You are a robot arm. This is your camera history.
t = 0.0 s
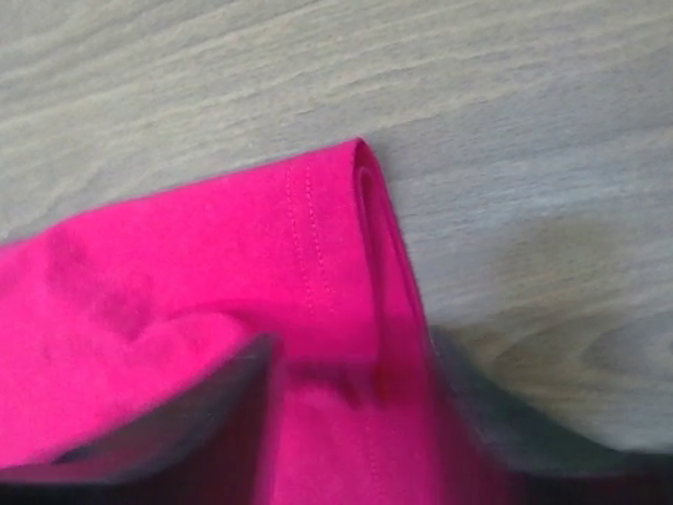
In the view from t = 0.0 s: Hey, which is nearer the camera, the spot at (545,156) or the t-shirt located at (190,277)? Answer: The spot at (545,156).
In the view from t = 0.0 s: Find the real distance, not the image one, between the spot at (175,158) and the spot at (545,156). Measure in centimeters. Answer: 13 cm.
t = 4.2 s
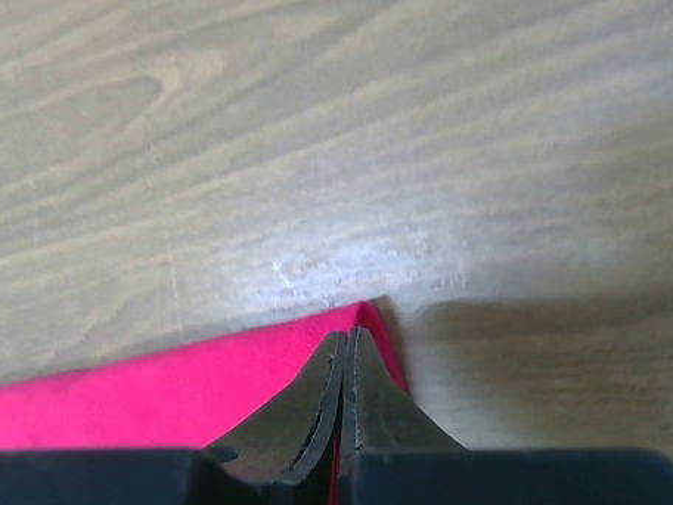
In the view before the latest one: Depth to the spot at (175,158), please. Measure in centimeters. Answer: 21 cm.
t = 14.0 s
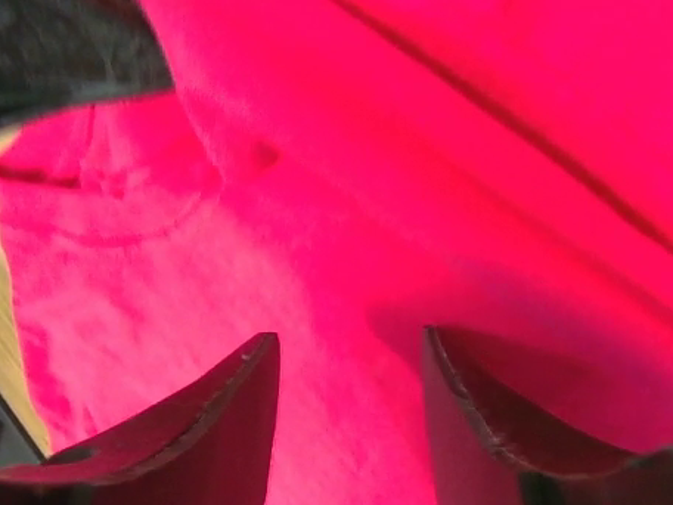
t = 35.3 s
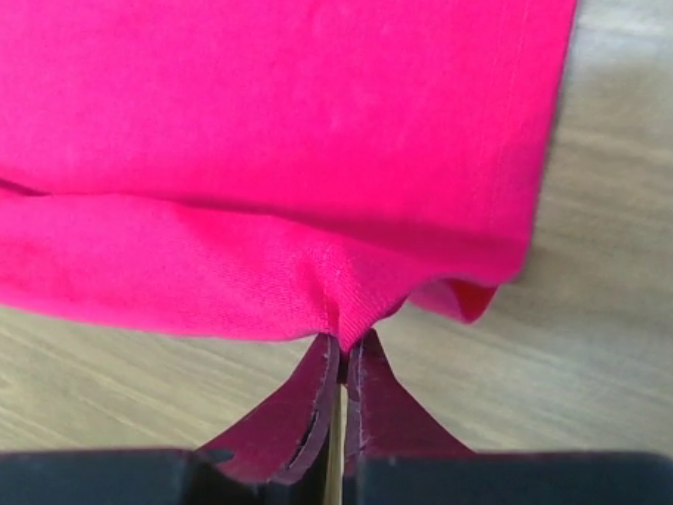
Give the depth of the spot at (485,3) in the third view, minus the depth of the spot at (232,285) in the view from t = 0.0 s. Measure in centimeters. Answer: -8 cm.
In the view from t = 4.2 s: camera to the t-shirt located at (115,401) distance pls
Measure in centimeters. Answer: 22 cm.
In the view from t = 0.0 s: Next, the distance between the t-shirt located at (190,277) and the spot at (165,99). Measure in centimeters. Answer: 7 cm.
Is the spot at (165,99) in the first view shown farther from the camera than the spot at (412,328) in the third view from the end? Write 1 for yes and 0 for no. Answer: 1
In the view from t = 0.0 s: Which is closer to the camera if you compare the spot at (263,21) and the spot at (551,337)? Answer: The spot at (551,337).
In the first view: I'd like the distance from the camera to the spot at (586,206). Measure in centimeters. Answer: 16 cm.
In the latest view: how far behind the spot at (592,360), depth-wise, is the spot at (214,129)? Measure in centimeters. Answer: 3 cm.
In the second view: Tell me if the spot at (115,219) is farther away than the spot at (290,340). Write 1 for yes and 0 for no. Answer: 1
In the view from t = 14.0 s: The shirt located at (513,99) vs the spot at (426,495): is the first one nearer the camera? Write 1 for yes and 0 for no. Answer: 1
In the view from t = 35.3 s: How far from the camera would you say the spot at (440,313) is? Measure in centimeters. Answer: 22 cm.
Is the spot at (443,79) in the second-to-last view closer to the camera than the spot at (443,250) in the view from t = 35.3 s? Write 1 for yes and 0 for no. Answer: 1
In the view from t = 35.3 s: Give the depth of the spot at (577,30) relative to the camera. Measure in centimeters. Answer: 18 cm.
